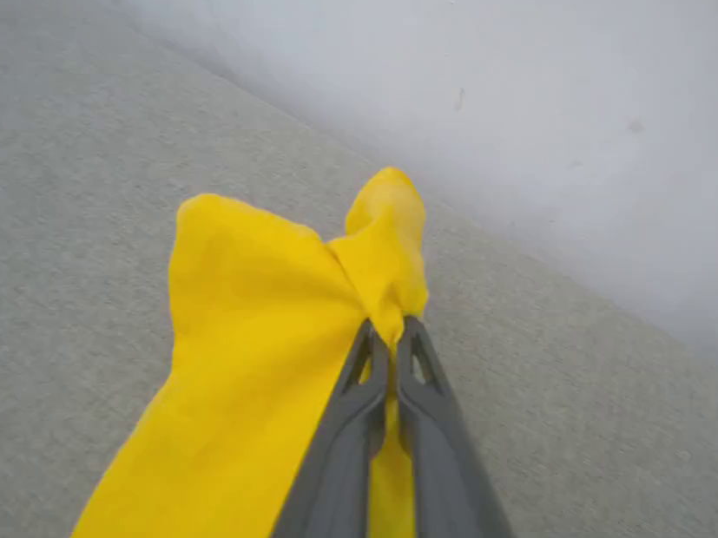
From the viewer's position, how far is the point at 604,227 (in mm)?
333

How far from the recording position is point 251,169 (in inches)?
10.74

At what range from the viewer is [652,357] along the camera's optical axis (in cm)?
24.7

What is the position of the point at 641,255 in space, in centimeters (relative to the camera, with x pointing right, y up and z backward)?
(22.9, 1.1, -33.2)

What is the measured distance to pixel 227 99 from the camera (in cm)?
30.9

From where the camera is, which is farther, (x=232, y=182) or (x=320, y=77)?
(x=320, y=77)

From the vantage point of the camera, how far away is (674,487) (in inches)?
7.95

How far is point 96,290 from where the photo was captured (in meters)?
0.207

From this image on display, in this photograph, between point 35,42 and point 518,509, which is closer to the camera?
point 518,509

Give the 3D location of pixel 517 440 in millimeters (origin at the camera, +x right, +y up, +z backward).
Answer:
(76, -83, -202)

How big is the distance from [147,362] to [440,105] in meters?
0.270

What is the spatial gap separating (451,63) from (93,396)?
0.292 meters

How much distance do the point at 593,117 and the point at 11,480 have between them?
354 millimetres

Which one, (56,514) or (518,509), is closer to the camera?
(56,514)

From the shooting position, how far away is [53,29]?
0.322 meters

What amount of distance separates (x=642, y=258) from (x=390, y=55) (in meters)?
0.258

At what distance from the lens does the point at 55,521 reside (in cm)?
15.4
